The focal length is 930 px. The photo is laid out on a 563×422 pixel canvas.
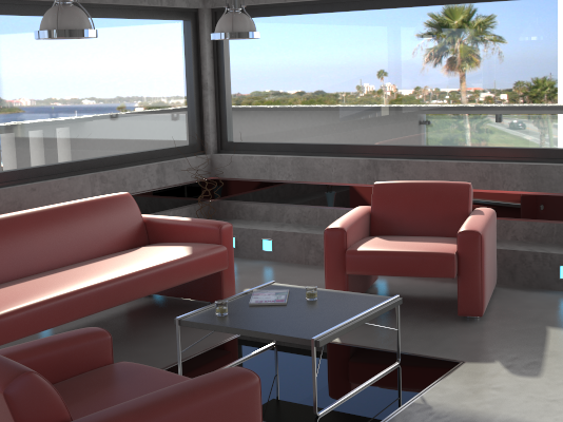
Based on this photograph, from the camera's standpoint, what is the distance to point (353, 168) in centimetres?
878

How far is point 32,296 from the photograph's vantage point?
572 cm

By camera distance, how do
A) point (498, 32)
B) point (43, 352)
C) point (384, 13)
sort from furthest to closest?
point (384, 13)
point (498, 32)
point (43, 352)

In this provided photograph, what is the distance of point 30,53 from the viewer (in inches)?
307

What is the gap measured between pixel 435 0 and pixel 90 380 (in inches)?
209

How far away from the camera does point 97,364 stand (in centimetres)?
438

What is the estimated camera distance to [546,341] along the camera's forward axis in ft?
20.3

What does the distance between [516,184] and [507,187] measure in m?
0.08

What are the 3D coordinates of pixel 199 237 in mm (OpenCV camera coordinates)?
(-637, 208, 7321)

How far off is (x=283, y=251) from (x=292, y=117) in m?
1.38

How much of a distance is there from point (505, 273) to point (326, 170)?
210cm

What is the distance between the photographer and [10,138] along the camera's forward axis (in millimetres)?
7678

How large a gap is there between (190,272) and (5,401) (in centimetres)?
367

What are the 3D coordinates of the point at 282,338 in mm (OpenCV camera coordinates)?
(3, 686, 5083)

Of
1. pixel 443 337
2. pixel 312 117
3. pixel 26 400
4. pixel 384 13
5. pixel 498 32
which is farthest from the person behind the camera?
pixel 312 117

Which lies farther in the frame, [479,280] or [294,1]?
[294,1]

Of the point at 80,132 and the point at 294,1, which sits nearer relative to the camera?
the point at 80,132

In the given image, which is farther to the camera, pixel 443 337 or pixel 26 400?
pixel 443 337

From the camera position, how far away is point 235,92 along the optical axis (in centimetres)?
964

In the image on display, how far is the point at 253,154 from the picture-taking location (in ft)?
31.3

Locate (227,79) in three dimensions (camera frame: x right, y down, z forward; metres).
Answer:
(-0.56, -1.36, 9.65)

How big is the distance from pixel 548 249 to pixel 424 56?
2.10 m

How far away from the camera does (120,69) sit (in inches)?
343
